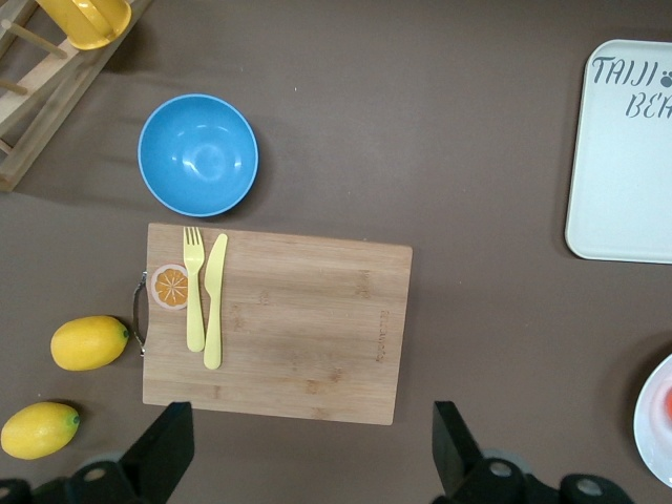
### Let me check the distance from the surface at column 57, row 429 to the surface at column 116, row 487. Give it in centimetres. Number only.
51.2

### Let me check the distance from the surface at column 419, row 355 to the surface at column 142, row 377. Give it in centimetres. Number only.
36.4

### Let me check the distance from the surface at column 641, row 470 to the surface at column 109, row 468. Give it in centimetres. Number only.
70.2

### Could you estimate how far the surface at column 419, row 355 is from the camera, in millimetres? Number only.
535

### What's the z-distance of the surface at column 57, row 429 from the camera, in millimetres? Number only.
491

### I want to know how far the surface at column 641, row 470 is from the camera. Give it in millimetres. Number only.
560

